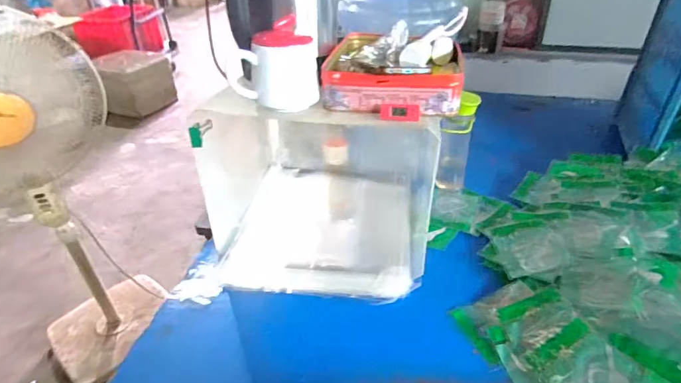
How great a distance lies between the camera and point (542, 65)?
1.215m

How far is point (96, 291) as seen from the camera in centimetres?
144.2

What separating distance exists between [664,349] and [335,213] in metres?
0.675

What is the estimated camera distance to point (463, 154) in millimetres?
892

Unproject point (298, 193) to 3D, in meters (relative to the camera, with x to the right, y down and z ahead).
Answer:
(-0.095, 0.006, 0.980)

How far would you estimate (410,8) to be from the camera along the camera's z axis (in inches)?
30.79

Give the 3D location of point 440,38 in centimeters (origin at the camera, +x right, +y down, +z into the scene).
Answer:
(18.0, -27.2, 72.6)

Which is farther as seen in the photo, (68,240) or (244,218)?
(68,240)

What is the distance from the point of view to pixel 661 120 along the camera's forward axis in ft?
2.735

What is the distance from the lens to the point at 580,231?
0.704 metres

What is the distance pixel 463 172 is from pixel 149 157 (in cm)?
220.0

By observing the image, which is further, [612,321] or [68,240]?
[68,240]

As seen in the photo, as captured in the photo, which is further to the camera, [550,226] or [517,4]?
[517,4]

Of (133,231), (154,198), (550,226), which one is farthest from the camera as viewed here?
(154,198)

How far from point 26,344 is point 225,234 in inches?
51.65

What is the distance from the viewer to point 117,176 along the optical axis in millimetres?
2375

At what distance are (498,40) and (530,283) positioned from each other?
90.5cm

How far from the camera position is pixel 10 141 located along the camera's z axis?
954 millimetres

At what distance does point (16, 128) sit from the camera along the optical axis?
95.4 centimetres

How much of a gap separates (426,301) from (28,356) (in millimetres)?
1566

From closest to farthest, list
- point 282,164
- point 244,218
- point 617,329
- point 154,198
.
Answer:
point 617,329
point 244,218
point 282,164
point 154,198

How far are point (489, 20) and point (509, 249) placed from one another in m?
0.860

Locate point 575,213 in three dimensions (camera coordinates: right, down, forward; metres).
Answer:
(0.443, 0.041, 0.750)
